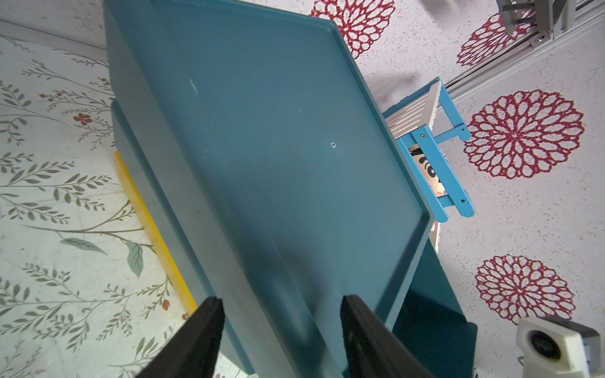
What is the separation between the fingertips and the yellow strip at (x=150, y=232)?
about 20.8cm
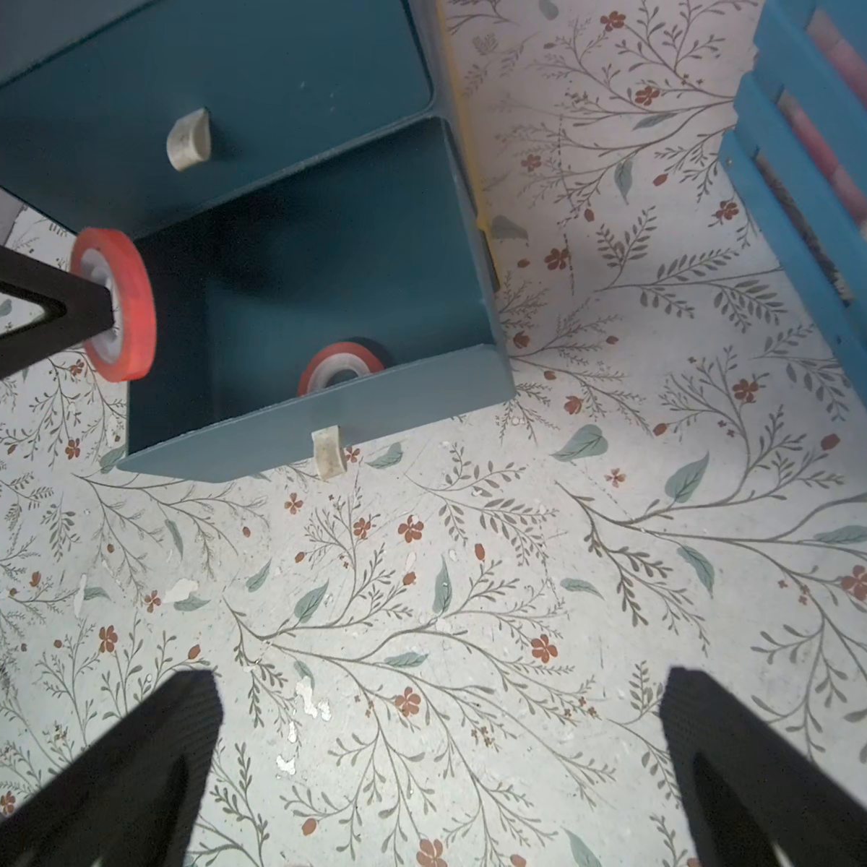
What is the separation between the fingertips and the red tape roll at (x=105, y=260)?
about 20.5cm
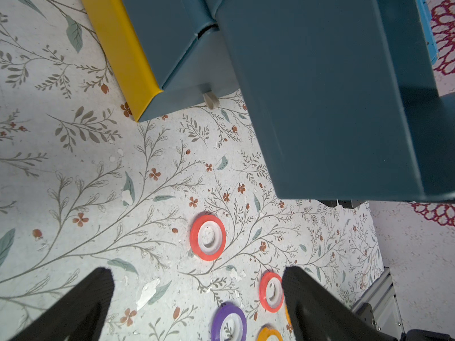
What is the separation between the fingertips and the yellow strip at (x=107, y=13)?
about 22.5cm
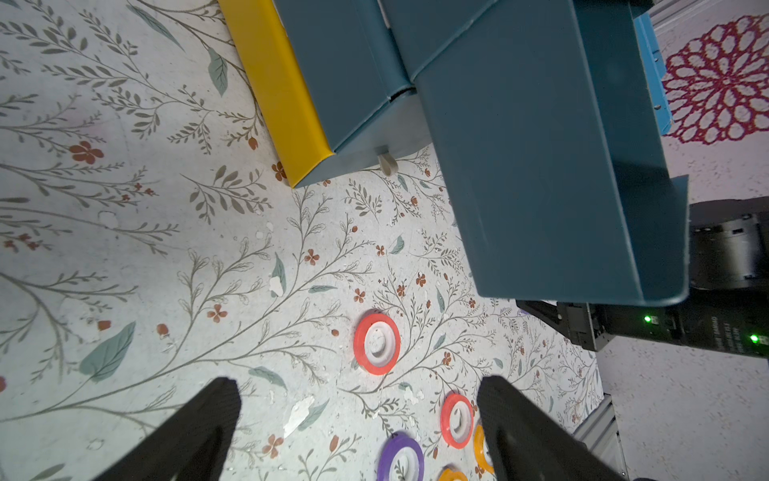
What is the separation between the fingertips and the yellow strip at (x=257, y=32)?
about 23.4cm
